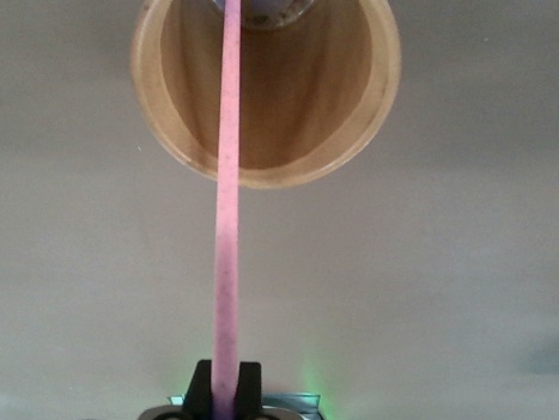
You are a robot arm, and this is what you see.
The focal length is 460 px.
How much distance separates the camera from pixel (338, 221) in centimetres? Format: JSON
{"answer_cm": 36.4}

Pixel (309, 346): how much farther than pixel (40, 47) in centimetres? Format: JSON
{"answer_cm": 25.1}

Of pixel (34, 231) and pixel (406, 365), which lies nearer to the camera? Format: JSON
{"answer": "pixel (34, 231)"}

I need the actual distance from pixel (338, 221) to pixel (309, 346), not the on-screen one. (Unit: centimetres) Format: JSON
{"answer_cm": 19.9}

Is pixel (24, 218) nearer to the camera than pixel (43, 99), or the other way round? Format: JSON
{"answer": "pixel (43, 99)"}

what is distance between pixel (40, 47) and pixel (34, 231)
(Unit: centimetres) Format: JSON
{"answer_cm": 16.5}

